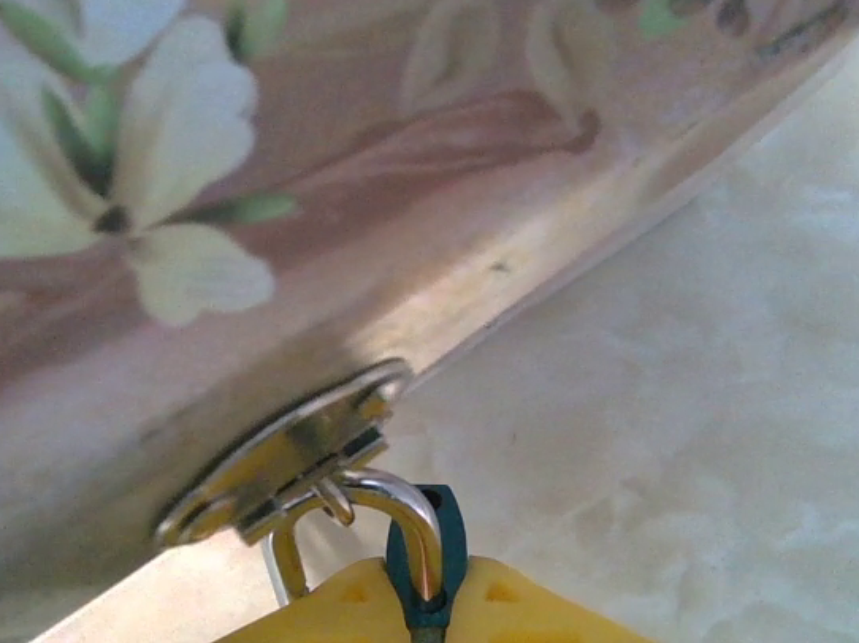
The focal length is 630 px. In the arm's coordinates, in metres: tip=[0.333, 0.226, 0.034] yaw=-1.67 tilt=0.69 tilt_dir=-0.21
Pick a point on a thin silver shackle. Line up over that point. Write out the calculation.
Thin silver shackle: pixel (406, 517)
Going straight down, the gripper lands at: (399, 582)
Offset right in the picture ~ -0.003 m
Offset up in the picture ~ 0.012 m
Picture right, in the arm's axes = (cos(yaw), sin(yaw)) = (cos(-1.67), sin(-1.67)) = (-0.099, -0.995)
Picture up, in the arm's axes = (-sin(yaw), cos(yaw)) = (0.995, -0.099)
Move = offset right * picture right + offset up * picture up = -0.003 * (-0.099, -0.995) + 0.012 * (0.995, -0.099) = (0.012, 0.002) m
New position = tip + move = (0.333, 0.226) + (0.012, 0.002) = (0.345, 0.228) m
Distance to move = sqrt(0.012**2 + 0.002**2) = 0.012 m
Lined up to begin with (within 0.02 m)? 0.012 < 0.02, so yes
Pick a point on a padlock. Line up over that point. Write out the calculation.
Padlock: pixel (447, 536)
Going straight down, the gripper lands at: (399, 582)
Offset right in the picture ~ 0.003 m
Offset up in the picture ~ 0.009 m
Picture right, in the arm's axes = (cos(yaw), sin(yaw)) = (cos(-1.67), sin(-1.67)) = (-0.099, -0.995)
Picture up, in the arm's axes = (-sin(yaw), cos(yaw)) = (0.995, -0.099)
Move = offset right * picture right + offset up * picture up = 0.003 * (-0.099, -0.995) + 0.009 * (0.995, -0.099) = (0.009, -0.004) m
New position = tip + move = (0.333, 0.226) + (0.009, -0.004) = (0.342, 0.222) m
Distance to move = sqrt(0.009**2 + (-0.004)**2) = 0.010 m
Lined up to begin with (within 0.02 m)? 0.010 < 0.02, so yes
